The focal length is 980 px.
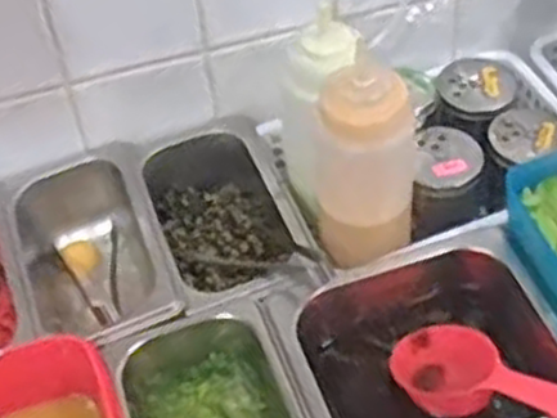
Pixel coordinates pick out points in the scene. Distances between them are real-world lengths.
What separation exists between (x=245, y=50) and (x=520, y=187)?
0.761 ft

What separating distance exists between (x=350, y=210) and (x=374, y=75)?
0.319 feet

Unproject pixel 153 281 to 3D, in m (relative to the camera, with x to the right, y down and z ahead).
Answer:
(-0.085, 0.049, 0.677)

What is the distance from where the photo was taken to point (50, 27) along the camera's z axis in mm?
671

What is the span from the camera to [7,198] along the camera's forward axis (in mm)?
727

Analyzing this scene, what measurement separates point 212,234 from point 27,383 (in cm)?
18.4

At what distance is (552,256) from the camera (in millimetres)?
615

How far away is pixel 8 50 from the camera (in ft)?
2.213

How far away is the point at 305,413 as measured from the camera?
1.920 ft

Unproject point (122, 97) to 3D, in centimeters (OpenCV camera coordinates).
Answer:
(-11.5, -8.3, 73.7)

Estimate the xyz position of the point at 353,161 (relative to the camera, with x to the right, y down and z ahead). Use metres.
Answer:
(0.048, -0.030, 0.622)

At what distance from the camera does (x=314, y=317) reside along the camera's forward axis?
649 millimetres

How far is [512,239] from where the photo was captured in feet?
2.153

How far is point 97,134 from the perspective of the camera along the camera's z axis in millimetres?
747

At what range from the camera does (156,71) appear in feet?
2.398

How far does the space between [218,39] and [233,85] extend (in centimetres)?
4.5

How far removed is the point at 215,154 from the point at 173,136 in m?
0.042
